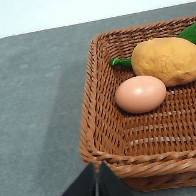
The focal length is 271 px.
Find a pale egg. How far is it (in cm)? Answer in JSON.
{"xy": [141, 93], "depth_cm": 29.8}
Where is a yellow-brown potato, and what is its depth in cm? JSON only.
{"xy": [170, 60], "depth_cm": 32.1}
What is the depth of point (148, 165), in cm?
19.2
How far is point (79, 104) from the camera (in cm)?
38.4
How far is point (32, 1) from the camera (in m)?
0.668
